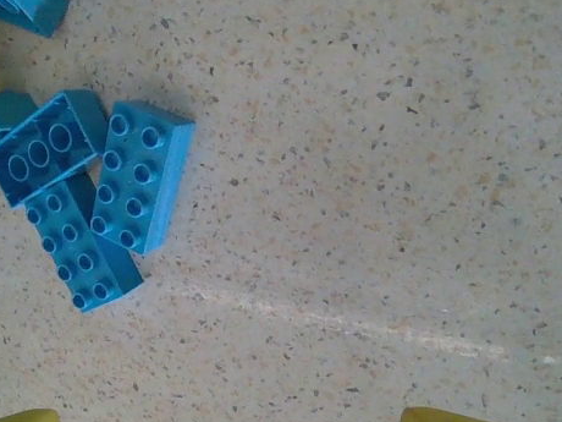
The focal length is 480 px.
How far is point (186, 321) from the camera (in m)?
0.249
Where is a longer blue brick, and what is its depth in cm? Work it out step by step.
Location: (58, 140)
Opposite edges: (28, 118), (71, 174)
Size in pixels = sqrt((71 - 28)^2 + (174 - 118)^2) = 71 px
True size: about 3.2 cm
Depth = focal length * true size / size in pixels = 480 * 3.2 / 71 = 21.6 cm
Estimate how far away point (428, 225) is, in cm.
18.8
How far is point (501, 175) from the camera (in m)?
0.173
